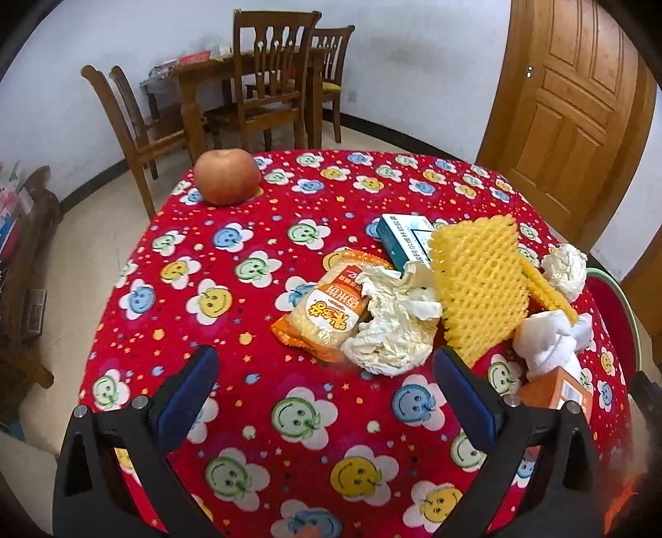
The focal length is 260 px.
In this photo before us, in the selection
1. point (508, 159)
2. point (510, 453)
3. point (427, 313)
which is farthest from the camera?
point (508, 159)

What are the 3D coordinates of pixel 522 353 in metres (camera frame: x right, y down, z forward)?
(0.138, 0.056, 0.135)

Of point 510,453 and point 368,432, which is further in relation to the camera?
point 368,432

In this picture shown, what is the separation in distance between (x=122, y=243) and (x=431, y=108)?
2.083 meters

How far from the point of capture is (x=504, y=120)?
106.5 cm

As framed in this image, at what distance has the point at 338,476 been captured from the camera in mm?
110

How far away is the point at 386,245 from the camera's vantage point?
214 mm

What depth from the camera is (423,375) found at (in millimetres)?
150

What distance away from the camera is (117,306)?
0.551ft

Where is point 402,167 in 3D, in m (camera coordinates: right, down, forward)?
(0.106, -0.152, 0.331)

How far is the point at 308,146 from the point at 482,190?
1.336 meters

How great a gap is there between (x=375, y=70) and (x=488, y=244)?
2.009 m

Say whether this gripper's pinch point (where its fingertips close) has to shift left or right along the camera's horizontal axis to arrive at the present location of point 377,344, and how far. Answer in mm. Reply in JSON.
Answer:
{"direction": "right", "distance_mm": 27}

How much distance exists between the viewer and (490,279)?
128 mm

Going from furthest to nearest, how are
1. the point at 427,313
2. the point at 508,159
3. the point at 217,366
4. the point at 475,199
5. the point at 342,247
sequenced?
the point at 508,159 > the point at 475,199 > the point at 342,247 > the point at 427,313 > the point at 217,366

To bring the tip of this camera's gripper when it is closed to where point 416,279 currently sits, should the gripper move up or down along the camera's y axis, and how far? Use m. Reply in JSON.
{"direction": "up", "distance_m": 0.032}

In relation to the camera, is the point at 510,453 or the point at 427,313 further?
the point at 427,313

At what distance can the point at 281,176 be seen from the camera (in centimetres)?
30.6

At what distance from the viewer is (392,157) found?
13.87 inches

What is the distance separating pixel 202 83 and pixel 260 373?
1094 mm

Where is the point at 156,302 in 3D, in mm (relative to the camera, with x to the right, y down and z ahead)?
(-143, 24, 177)

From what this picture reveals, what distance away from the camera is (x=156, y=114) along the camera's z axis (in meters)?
1.380

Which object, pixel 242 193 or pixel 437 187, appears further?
pixel 437 187

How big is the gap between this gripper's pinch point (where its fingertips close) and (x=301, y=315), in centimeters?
3.1

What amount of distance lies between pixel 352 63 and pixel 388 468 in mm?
2269

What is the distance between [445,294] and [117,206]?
1.987m

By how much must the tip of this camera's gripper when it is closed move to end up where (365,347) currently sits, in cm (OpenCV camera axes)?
(2.1, 0.6, 0.5)
